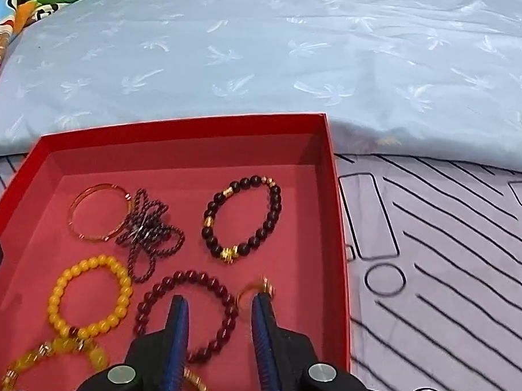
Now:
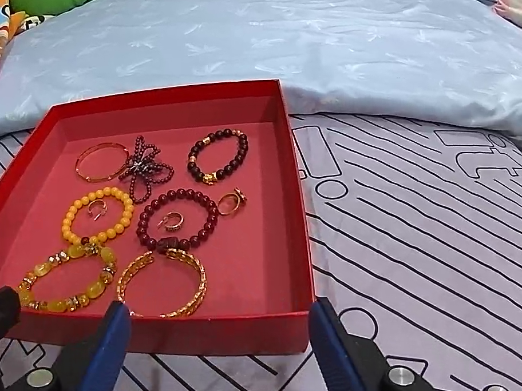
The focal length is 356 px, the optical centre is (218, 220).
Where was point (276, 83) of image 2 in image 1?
[321, 118]
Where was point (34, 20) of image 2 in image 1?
[47, 9]
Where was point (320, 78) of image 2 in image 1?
[376, 107]
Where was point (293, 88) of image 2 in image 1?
[343, 123]
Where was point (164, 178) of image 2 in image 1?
[172, 247]
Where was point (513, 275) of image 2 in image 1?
out of view
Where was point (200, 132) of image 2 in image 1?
[222, 176]
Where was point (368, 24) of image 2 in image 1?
[427, 26]
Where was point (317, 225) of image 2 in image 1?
[363, 338]
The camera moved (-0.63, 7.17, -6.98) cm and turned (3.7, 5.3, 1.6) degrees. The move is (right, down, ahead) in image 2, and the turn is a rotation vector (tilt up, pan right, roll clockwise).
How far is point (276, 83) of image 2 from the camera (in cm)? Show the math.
In image 1: (321, 118)
Lens distortion: too large to triangulate
Depth by eye ≈ 31.3 cm
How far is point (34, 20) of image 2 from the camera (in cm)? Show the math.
In image 1: (47, 9)
Lens distortion: too large to triangulate
Depth by eye ≈ 71.4 cm
